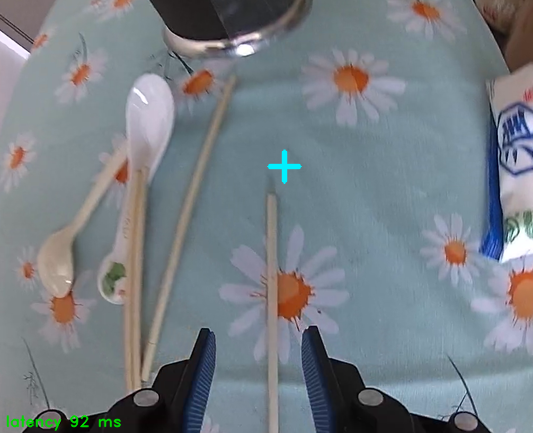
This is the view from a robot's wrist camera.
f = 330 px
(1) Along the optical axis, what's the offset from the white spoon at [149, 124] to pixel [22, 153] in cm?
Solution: 5.4 centimeters
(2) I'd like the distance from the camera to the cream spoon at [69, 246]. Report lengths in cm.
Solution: 18.7 centimeters
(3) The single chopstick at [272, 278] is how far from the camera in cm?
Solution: 16.6 centimeters
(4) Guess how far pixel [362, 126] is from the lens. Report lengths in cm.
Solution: 17.6 centimeters
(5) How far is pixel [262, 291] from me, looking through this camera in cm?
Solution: 16.5 centimeters
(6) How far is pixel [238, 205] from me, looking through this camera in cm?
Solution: 18.0 centimeters
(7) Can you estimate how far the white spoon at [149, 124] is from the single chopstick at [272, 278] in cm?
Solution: 12.0 centimeters
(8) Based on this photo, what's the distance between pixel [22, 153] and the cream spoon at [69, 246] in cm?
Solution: 14.2 centimeters
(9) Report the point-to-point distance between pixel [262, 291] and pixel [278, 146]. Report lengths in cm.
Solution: 8.2 centimeters
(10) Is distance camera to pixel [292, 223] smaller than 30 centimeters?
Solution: yep
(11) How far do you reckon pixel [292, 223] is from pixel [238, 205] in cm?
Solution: 3.1 centimeters
